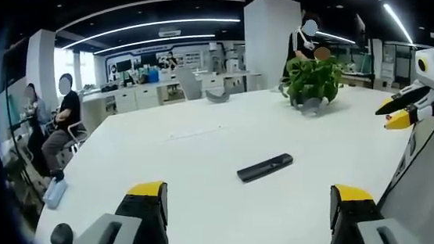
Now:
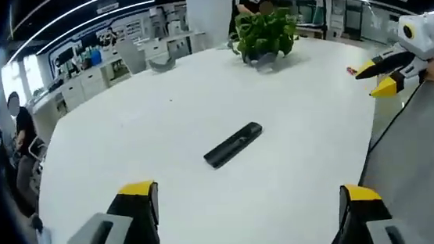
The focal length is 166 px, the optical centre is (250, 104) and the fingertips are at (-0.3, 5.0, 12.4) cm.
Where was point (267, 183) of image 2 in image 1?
[285, 202]
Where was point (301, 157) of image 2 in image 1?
[321, 186]
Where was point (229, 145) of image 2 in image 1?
[261, 167]
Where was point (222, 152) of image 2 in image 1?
[254, 171]
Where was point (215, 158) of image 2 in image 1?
[246, 174]
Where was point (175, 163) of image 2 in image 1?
[210, 174]
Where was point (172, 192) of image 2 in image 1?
[199, 198]
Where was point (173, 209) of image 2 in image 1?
[194, 212]
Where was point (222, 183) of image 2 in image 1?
[248, 196]
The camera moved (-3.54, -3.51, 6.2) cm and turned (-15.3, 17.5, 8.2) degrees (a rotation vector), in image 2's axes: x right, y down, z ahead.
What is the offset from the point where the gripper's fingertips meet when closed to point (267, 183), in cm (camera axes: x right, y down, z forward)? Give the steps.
Same point in image 1: (285, 202)
Lens distortion: too large to triangulate
Depth by eye ~ 27.0 cm
Right of the camera ~ 3.1 cm
Down from the camera ~ 14.0 cm
Offset = (right, down, depth) - fingertips = (3.1, 14.0, 27.0) - (-0.3, 5.0, 12.4) = (3.4, 9.0, 14.6) cm
Would closing now pinch that exact spot? no
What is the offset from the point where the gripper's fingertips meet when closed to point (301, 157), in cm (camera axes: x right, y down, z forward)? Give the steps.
Same point in image 1: (321, 186)
Lens distortion: too large to triangulate
Depth by eye ~ 31.3 cm
Right of the camera ~ 10.3 cm
Down from the camera ~ 10.7 cm
Offset = (right, down, depth) - fingertips = (10.3, 10.7, 31.3) - (-0.3, 5.0, 12.4) = (10.6, 5.7, 18.9) cm
Would closing now pinch that exact spot? no
